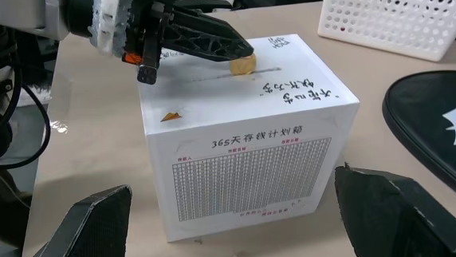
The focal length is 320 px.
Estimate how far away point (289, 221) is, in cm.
32.4
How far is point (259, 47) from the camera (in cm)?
30.1
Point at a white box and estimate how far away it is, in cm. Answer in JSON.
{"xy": [247, 156], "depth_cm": 25.3}
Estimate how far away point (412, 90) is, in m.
0.432
